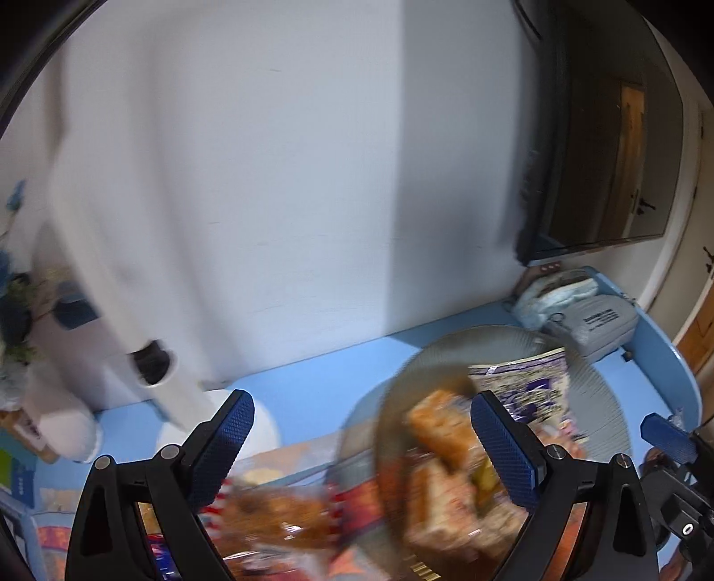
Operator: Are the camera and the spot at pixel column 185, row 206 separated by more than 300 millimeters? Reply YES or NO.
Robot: NO
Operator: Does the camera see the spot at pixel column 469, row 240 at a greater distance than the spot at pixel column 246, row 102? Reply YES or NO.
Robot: YES
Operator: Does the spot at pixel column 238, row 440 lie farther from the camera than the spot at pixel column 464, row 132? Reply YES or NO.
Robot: NO
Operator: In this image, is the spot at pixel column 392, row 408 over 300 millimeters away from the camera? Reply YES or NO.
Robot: NO
